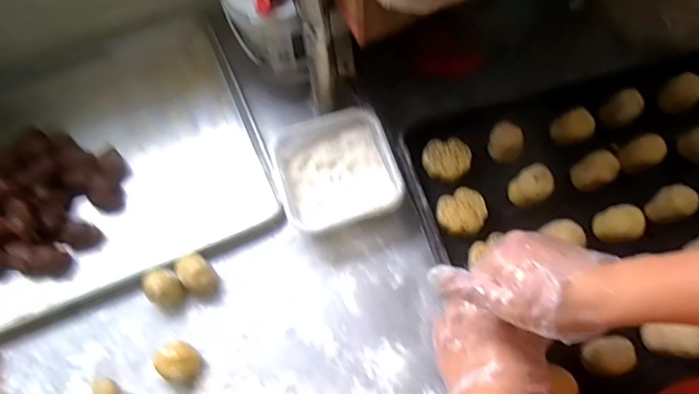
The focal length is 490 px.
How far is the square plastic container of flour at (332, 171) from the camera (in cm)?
68.9
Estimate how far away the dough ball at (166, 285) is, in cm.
63.9
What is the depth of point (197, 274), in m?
0.63
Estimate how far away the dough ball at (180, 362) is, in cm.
60.8
